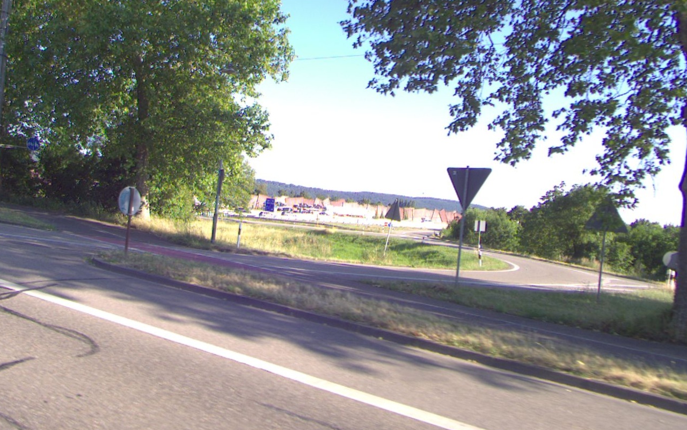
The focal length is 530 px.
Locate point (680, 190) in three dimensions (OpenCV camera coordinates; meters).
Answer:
(6.32, -0.45, 10.74)

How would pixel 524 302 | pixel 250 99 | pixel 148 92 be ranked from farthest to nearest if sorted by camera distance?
pixel 250 99 → pixel 148 92 → pixel 524 302

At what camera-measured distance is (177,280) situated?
914cm

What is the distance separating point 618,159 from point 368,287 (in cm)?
649

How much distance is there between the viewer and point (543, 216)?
233 ft

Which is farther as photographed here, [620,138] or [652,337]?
[620,138]

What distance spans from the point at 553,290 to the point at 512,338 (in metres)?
12.9

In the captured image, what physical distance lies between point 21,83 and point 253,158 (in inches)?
506

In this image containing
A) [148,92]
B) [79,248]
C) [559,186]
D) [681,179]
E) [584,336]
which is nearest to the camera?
[584,336]

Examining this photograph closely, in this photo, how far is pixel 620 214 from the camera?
44.3 feet

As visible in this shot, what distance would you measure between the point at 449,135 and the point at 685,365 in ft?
22.2

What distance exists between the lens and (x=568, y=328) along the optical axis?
10.4 meters

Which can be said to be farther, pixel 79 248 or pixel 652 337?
pixel 79 248

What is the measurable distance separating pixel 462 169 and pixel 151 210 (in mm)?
21044

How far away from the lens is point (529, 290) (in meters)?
18.8

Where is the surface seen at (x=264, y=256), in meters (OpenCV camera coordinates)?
(-3.16, 1.57, 20.84)

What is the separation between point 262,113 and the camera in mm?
23535

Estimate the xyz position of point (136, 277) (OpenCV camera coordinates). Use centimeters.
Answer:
(-381, 110, 939)

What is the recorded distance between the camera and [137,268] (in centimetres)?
978

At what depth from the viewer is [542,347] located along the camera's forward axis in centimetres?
758

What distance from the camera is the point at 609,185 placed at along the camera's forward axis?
532 inches

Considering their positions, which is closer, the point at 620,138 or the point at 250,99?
the point at 620,138

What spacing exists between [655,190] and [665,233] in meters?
49.5
